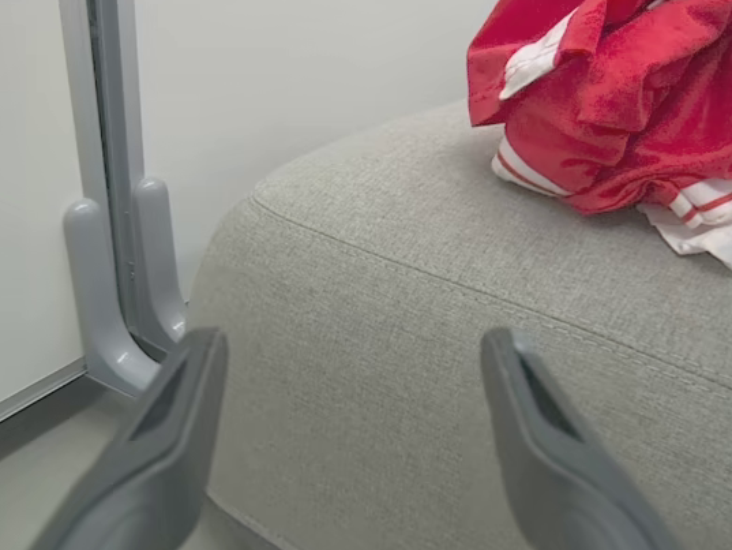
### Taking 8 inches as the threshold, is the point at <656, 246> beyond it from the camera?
yes

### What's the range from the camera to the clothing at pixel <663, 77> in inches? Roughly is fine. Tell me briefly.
Depth: 12 inches.

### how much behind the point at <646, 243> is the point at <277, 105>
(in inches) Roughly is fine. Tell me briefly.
Something like 19 inches.

